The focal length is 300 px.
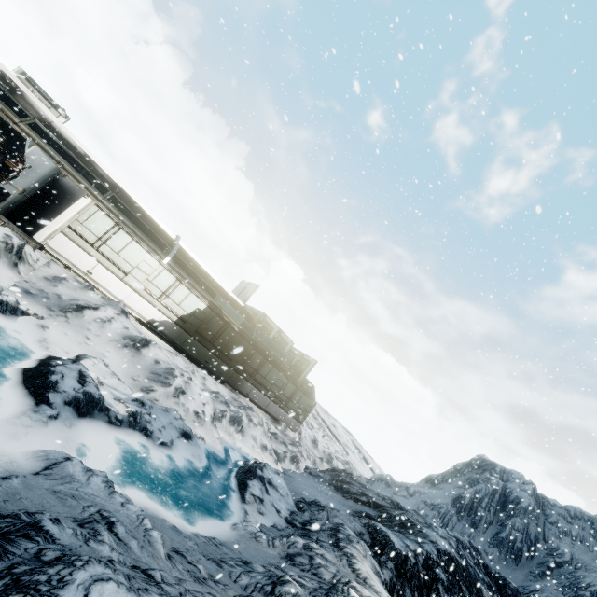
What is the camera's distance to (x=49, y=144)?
1584cm

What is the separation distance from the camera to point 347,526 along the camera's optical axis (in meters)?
9.85

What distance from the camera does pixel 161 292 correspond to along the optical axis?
14.9 m

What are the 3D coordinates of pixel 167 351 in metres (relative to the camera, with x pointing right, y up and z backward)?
(-6.03, -2.42, -13.73)

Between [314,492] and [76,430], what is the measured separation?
11.4 m

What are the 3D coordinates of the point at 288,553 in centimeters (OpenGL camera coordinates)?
(-21, -552, -645)

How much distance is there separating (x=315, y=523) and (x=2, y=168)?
23.9 metres

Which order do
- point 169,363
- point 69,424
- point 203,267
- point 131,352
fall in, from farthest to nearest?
point 203,267 → point 169,363 → point 131,352 → point 69,424

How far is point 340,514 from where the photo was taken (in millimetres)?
10398

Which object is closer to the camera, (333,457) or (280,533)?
(280,533)

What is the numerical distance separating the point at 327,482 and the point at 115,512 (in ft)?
48.3

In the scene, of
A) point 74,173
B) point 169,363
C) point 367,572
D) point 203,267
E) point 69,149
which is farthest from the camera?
point 203,267

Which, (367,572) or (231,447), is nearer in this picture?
(367,572)

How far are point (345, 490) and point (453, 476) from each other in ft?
73.3

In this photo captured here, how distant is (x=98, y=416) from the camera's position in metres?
6.35

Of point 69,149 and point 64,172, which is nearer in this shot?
point 64,172

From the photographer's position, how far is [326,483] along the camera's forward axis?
15984 mm

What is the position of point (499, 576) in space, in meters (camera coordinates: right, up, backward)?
(11.25, -15.58, -16.70)

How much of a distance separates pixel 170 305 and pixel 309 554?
12139 millimetres

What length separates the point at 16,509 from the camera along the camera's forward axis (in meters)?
3.12

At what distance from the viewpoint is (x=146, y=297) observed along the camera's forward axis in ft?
47.7

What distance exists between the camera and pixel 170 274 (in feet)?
49.0

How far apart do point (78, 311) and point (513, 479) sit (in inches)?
1463
